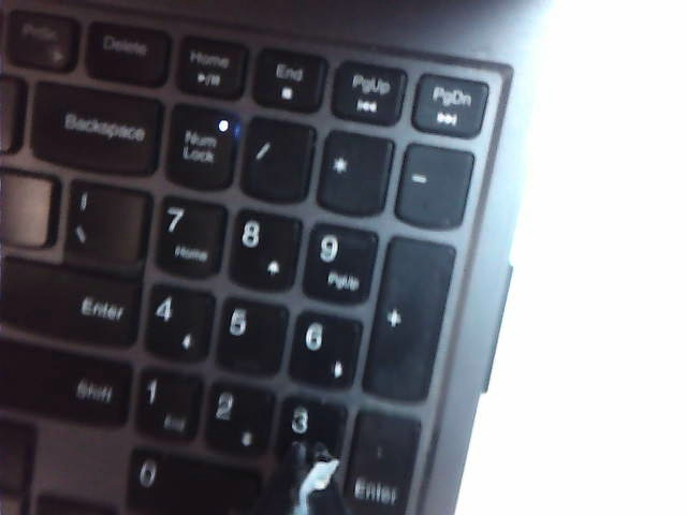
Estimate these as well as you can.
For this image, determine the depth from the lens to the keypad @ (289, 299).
4.0 in
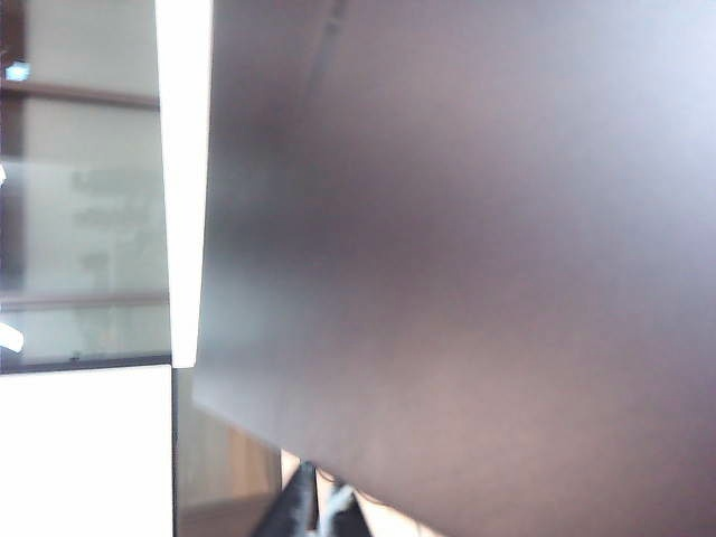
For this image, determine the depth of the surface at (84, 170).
98.0 in
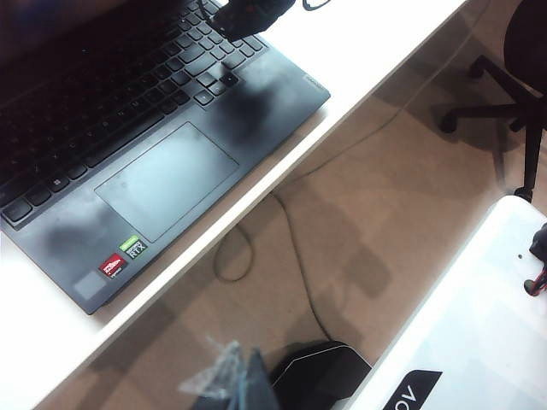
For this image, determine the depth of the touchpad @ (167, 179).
15.1 in
